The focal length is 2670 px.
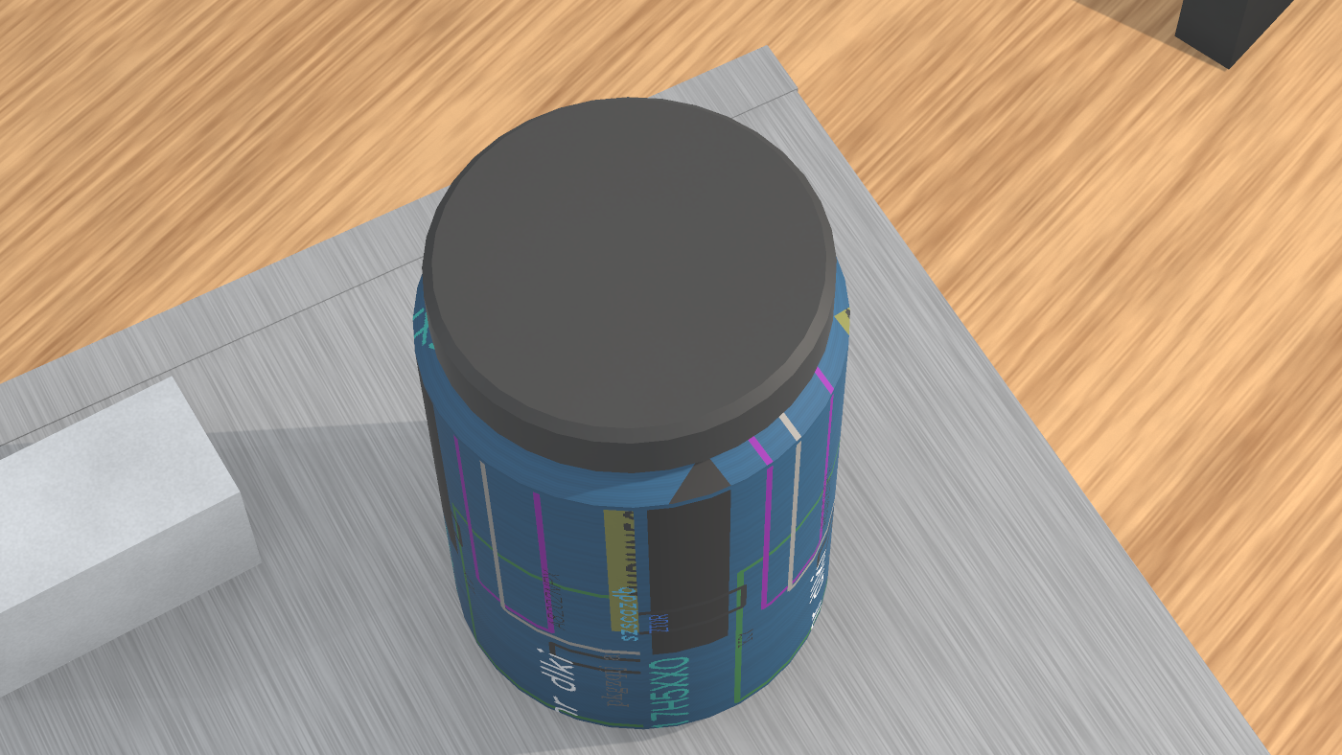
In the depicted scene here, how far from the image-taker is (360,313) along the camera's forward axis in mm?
644

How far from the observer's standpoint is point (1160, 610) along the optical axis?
601mm

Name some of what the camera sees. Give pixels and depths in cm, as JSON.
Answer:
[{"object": "jar", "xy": [635, 406], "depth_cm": 48.2}]

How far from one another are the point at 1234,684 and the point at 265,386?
3.833 ft

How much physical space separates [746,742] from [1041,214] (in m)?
1.33

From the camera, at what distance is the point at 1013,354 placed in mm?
1822

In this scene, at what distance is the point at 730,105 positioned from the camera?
26.57 inches

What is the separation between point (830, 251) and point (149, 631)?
196 millimetres

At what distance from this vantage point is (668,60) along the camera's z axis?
76.95 inches

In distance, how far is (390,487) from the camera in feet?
2.03

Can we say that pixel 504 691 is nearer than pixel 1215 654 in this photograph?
Yes

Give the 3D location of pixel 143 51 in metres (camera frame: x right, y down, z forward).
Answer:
(-0.387, -0.240, 1.964)

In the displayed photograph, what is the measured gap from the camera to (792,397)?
495 mm

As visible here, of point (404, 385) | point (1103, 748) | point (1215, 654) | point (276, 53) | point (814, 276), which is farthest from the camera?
point (276, 53)

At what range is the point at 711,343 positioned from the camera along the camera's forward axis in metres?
0.49

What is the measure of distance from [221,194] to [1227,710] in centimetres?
139.6

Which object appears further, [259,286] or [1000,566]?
[259,286]

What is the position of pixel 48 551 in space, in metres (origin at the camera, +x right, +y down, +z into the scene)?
(-0.134, 0.037, 0.574)
